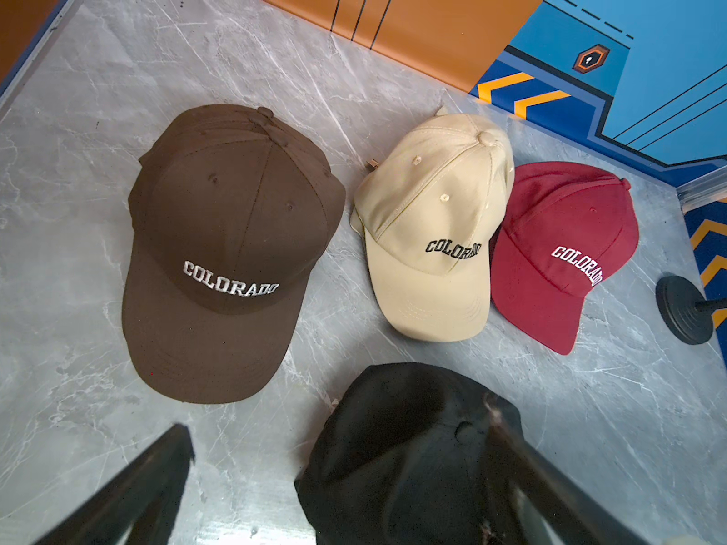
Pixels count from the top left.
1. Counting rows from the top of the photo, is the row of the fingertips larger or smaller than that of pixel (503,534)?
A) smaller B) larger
A) smaller
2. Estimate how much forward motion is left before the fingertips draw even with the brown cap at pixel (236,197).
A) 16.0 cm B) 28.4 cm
A) 16.0 cm
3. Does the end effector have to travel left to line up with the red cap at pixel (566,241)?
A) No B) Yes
A) No
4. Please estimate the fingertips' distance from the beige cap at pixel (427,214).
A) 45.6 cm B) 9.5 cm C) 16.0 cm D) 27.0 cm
D) 27.0 cm
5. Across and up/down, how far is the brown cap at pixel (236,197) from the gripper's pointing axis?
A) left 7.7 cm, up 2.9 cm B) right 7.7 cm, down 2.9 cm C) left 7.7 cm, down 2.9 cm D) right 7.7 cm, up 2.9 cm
A) left 7.7 cm, up 2.9 cm
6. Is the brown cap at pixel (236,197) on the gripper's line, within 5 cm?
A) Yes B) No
B) No
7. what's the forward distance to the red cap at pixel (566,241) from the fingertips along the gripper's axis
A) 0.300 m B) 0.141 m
A) 0.300 m
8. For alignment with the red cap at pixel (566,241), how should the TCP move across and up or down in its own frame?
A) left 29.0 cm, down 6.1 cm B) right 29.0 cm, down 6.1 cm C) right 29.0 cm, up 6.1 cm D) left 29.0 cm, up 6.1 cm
B) right 29.0 cm, down 6.1 cm
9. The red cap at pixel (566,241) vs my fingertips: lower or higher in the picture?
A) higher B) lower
A) higher
